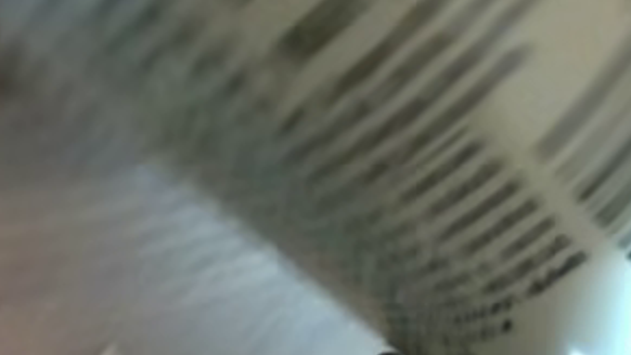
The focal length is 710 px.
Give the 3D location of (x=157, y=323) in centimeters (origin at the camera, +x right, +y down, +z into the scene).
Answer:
(-2.3, 2.2, 11.1)

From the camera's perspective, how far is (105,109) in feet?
0.284

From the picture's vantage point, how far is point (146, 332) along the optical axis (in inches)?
4.39

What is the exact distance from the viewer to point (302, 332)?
0.378 ft

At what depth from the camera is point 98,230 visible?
0.099 m

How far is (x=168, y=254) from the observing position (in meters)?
0.103

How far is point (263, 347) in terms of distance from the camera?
0.381 feet

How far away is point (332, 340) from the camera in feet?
0.384

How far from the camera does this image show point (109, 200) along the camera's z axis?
9.7cm

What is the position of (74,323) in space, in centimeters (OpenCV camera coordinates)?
(-3.4, 2.1, 10.9)

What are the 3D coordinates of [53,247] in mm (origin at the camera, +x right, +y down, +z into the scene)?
(-35, 9, 100)

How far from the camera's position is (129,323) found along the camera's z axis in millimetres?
110
